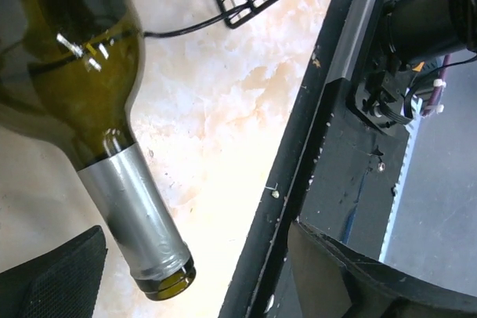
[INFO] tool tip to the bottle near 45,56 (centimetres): 9.0
